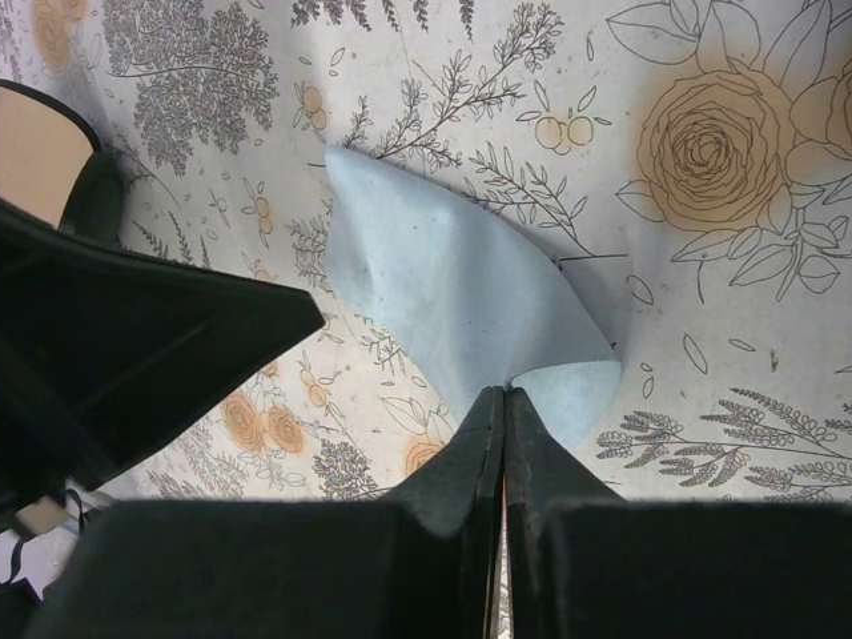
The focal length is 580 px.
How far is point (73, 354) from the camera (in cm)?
15.9
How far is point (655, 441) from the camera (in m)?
0.186
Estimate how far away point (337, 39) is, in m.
0.206
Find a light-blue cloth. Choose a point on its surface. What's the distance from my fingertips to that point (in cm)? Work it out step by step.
Where the fingertips would meet: at (505, 397), depth: about 14.9 cm
Light-blue cloth: at (430, 265), depth: about 20.4 cm
Forward = object depth - fingertip depth = 20.4 - 14.9 = 5.5 cm
Right of the fingertips: about -2.7 cm
Down from the fingertips: about -4.0 cm
Total distance = sqrt(forward^2 + right^2 + down^2) = sqrt(5.5^2 + (-2.7)^2 + (-4.0)^2) = 7.3 cm
